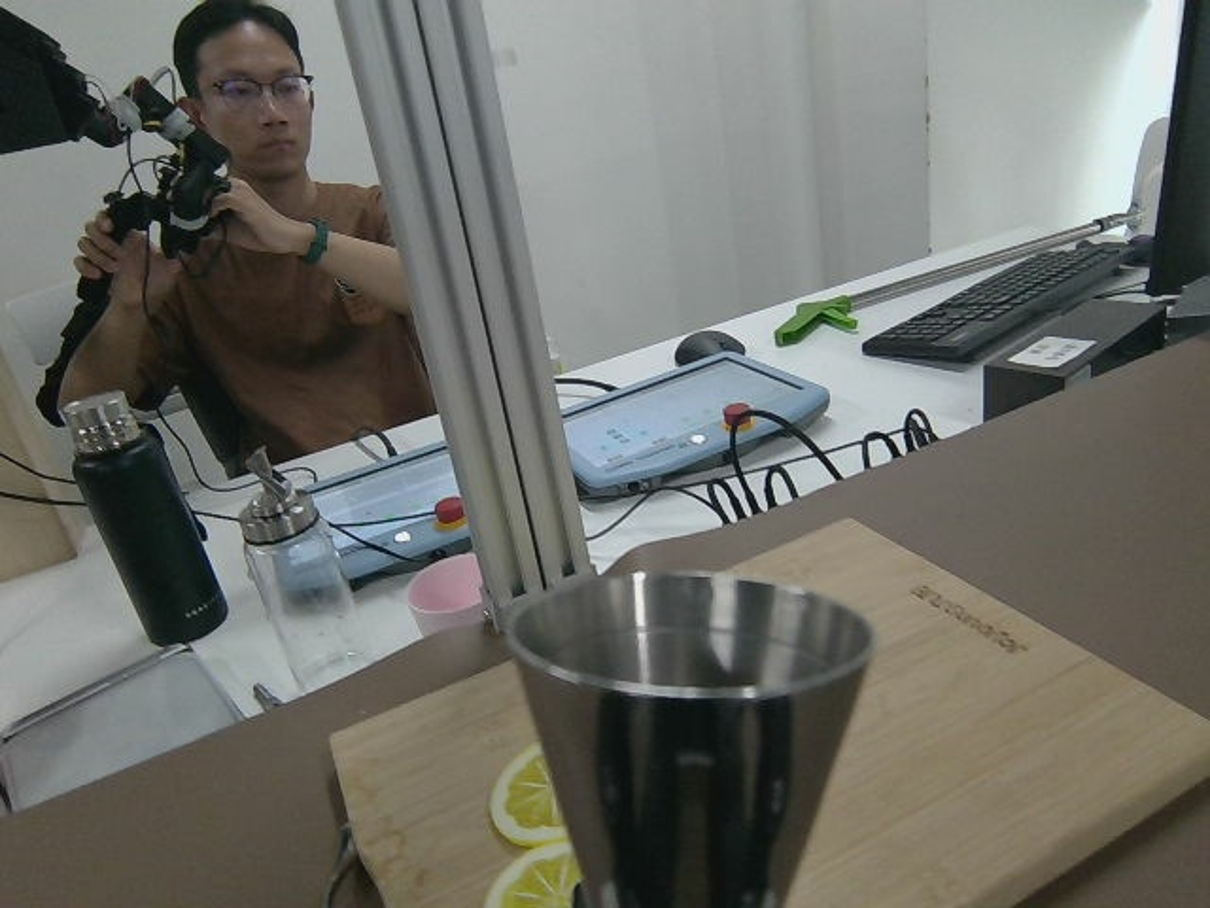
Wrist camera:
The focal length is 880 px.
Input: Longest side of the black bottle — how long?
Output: About 22.6 centimetres
